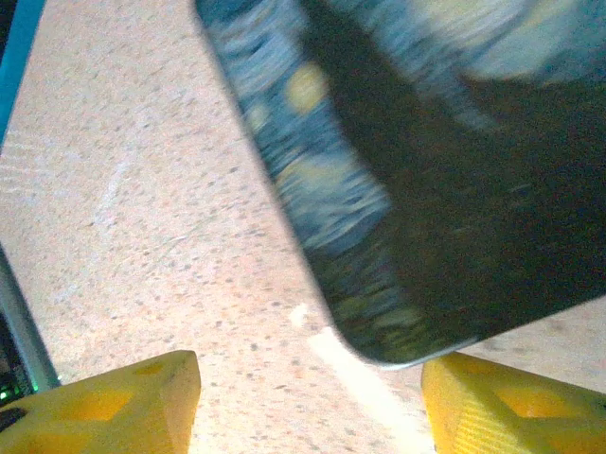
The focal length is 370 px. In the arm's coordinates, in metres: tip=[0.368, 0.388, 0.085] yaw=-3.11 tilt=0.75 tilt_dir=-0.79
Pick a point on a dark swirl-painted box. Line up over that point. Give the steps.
Dark swirl-painted box: pixel (428, 132)
Going straight down, the gripper lands at: (402, 323)
Gap right in the image ≈ 0.034 m
Gap up in the image ≈ 0.052 m
Image right, in the arm's axes = (cos(yaw), sin(yaw)) = (cos(-3.11), sin(-3.11)) = (-1.000, -0.032)
Image up, in the arm's axes = (-sin(yaw), cos(yaw)) = (0.032, -1.000)
Move = gap right × image right + gap up × image up = 0.034 × (-1.000, -0.032) + 0.052 × (0.032, -1.000) = (-0.032, -0.053) m
Target = tip + move = (0.368, 0.388) + (-0.032, -0.053) = (0.336, 0.335) m
Distance to move = √((-0.032)² + (-0.053)²) = 0.062 m
Lined up before moving (within 0.02 m)? 0.062 ≥ 0.02, so no
